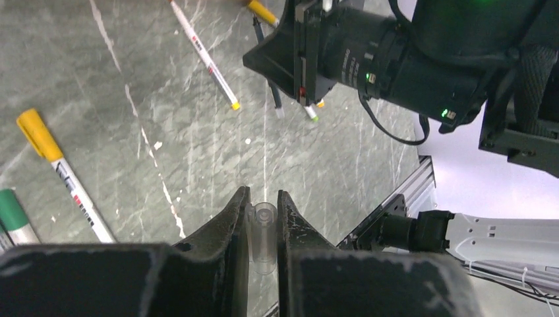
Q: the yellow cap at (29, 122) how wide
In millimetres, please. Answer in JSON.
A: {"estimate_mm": 15}
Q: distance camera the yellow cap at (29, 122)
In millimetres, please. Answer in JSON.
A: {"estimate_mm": 215}
